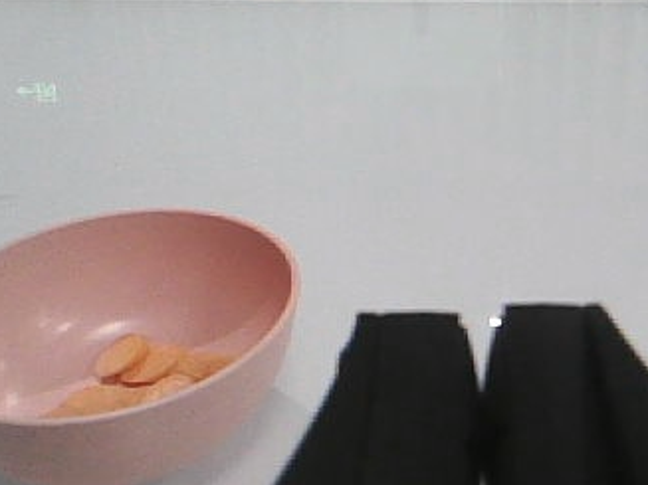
The bowl near (12, 335) lies roughly 0.327 m from the fingertips.
